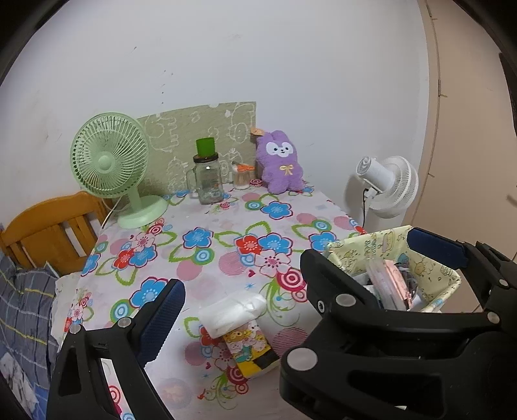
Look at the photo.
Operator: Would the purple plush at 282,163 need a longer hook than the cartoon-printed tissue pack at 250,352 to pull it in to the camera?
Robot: yes
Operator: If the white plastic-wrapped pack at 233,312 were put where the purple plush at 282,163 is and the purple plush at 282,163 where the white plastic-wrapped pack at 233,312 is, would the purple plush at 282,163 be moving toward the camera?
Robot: yes
